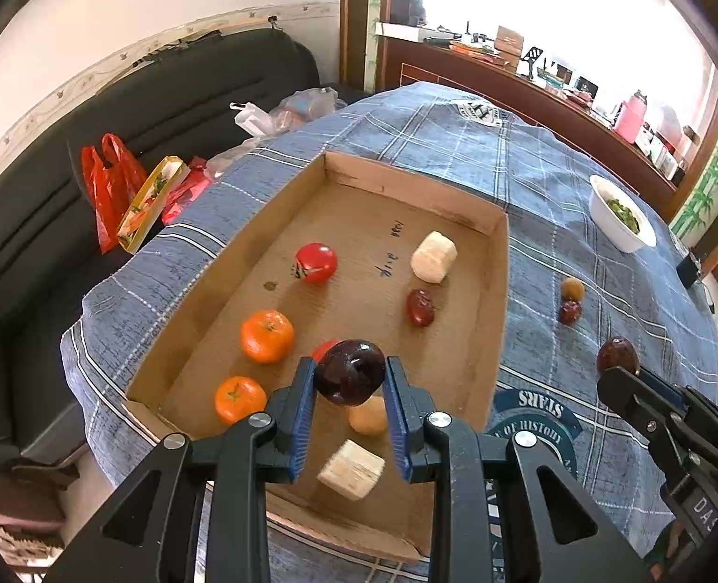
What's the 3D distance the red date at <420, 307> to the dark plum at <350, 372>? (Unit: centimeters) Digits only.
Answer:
11.6
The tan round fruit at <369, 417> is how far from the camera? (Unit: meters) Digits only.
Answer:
0.158
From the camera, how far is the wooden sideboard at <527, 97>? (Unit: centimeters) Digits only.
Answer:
60.5
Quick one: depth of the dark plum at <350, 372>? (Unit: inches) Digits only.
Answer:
4.1
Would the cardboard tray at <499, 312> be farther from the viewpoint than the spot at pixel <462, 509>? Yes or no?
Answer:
yes
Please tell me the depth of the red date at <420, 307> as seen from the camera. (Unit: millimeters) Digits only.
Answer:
208
